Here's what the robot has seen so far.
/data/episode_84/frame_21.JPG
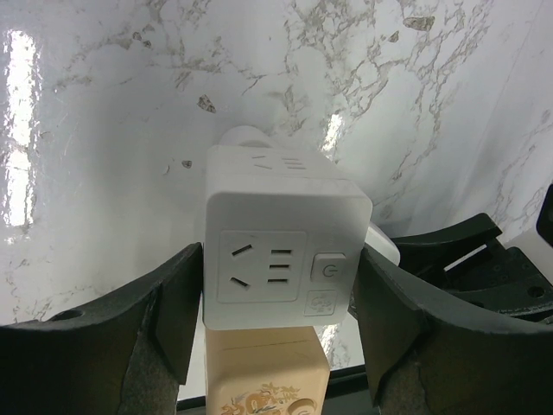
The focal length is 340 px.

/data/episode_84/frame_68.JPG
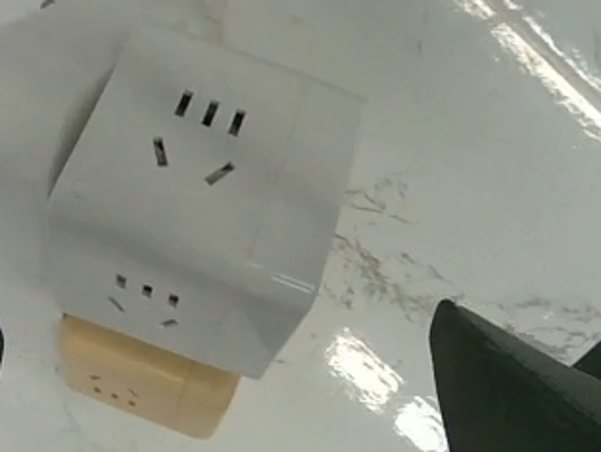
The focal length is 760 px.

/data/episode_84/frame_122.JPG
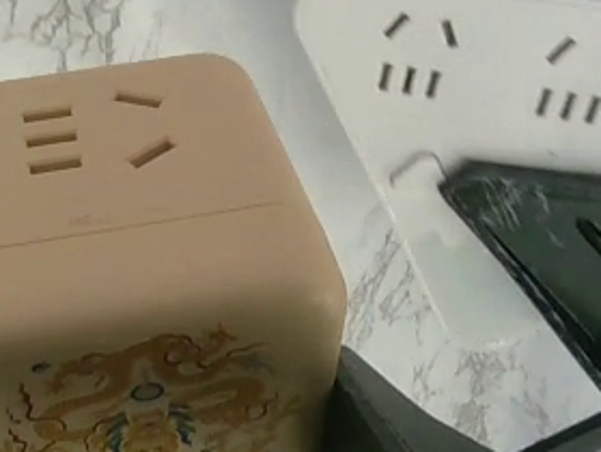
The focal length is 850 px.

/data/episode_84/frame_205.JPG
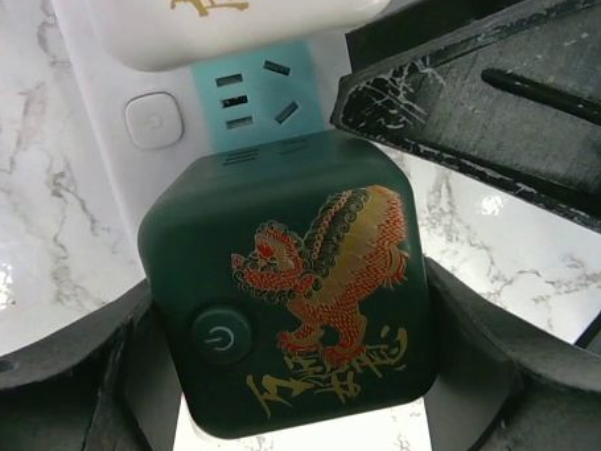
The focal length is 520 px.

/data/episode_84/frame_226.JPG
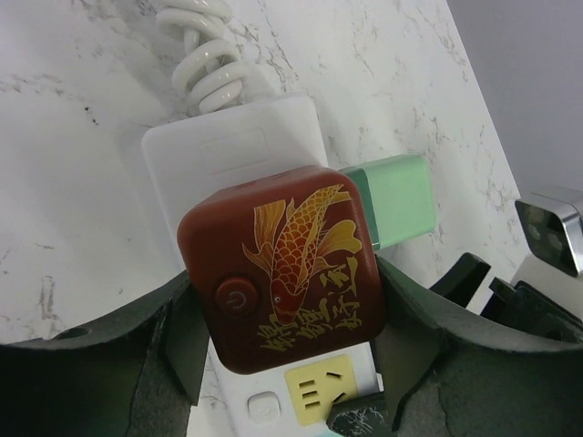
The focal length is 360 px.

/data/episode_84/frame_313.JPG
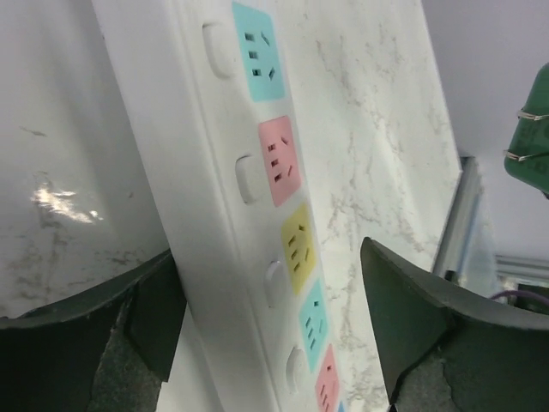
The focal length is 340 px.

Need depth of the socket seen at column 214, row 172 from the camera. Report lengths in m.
0.103 meters
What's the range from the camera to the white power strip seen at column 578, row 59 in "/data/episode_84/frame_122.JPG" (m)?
0.226 meters
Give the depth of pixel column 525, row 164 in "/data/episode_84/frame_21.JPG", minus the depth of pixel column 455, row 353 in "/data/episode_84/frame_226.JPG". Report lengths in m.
0.269 meters
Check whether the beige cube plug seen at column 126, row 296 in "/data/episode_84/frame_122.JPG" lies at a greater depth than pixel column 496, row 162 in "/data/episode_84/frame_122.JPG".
No
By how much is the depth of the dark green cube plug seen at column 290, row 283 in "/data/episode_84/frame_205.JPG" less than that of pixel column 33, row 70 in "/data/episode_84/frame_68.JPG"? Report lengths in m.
0.056 meters
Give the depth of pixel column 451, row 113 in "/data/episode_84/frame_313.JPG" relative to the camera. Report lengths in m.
0.498 meters
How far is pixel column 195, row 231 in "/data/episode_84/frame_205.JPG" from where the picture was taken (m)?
0.101 meters
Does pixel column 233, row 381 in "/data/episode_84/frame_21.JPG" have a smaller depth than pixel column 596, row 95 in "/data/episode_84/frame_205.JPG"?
No
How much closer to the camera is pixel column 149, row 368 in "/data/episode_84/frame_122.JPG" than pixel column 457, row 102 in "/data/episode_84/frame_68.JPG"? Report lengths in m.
0.174 meters
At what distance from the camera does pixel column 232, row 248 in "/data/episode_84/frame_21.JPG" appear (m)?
0.115 meters
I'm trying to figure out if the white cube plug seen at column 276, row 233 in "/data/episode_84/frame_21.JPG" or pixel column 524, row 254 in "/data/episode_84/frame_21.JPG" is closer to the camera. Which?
The white cube plug seen at column 276, row 233 in "/data/episode_84/frame_21.JPG"
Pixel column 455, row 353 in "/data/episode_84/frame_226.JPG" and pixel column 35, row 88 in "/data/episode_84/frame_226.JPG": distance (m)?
0.182 meters
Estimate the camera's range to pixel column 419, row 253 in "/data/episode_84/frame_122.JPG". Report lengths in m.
0.264 meters
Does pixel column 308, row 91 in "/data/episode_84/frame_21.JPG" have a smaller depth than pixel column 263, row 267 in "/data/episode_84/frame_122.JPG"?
No
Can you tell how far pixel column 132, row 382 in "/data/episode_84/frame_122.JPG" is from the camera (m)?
0.106 meters
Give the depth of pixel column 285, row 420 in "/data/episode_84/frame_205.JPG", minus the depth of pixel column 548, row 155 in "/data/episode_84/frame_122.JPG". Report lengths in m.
-0.129 meters
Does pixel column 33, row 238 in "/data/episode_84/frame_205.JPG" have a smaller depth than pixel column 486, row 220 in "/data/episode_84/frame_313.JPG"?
Yes
